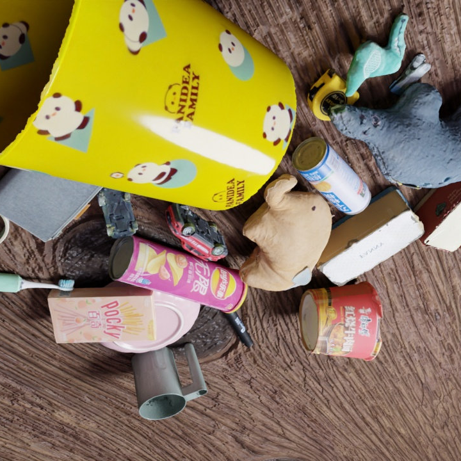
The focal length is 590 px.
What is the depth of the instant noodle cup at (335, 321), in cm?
101.9
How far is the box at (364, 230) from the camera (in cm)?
92.6
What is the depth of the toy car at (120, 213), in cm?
78.1
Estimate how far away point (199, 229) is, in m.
0.811
